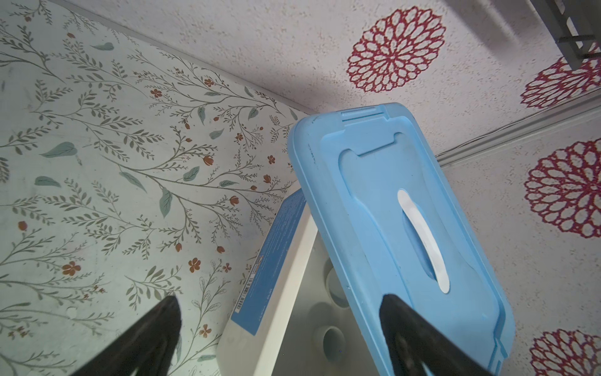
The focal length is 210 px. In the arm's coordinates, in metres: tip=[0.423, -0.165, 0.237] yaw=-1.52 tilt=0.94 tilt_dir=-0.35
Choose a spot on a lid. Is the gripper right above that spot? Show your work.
Lid: pixel (403, 247)
Where the gripper would land: (199, 285)
Error right in the image ≈ 0.156 m
Error up in the image ≈ 0.035 m
Image right, in the arm's axes = (cos(yaw), sin(yaw)) = (cos(-1.52), sin(-1.52)) = (0.051, -0.999)
Image up, in the arm's axes = (-sin(yaw), cos(yaw)) = (0.999, 0.051)
Move = error right * image right + error up * image up = 0.156 * (0.051, -0.999) + 0.035 * (0.999, 0.051) = (0.043, -0.154) m
Goal = tip + move = (0.423, -0.165) + (0.043, -0.154) = (0.466, -0.319) m
Length of the move = sqrt(0.043^2 + (-0.154)^2) = 0.160 m
Lined up (within 0.02 m)? 0.160 >= 0.02, so no
